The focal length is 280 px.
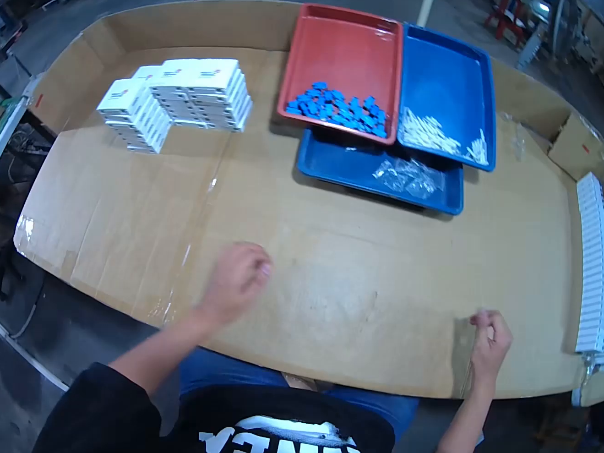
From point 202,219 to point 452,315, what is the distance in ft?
1.77

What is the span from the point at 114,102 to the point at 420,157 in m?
0.65

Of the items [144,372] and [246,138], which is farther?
[246,138]

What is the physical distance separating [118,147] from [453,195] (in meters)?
0.79

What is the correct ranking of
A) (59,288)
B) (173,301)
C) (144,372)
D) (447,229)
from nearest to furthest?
(144,372) < (173,301) < (447,229) < (59,288)

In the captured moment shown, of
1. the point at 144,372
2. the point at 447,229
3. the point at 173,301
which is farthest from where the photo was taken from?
the point at 447,229

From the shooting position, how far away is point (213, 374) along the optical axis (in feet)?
1.52

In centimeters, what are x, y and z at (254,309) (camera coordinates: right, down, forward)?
(-8.0, 14.7, 48.0)

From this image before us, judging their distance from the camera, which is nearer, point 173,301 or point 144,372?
point 144,372

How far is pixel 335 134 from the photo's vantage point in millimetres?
572

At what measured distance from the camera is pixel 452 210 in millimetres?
514

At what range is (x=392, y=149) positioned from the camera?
593 mm

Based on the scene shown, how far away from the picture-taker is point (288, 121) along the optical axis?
61.7 cm

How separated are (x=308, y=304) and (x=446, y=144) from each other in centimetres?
43.5

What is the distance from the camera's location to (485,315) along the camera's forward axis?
388mm

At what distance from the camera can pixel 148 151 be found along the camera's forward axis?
0.57m

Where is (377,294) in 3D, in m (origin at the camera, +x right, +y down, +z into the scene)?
(0.144, 0.125, 0.503)

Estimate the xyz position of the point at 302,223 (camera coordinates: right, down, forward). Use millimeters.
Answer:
(1, -5, 542)

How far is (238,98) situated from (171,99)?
145 mm

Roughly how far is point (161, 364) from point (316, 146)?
495mm

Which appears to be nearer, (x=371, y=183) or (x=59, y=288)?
(x=371, y=183)

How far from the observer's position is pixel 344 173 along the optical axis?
0.55 metres

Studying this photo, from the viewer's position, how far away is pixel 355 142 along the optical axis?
58.0cm
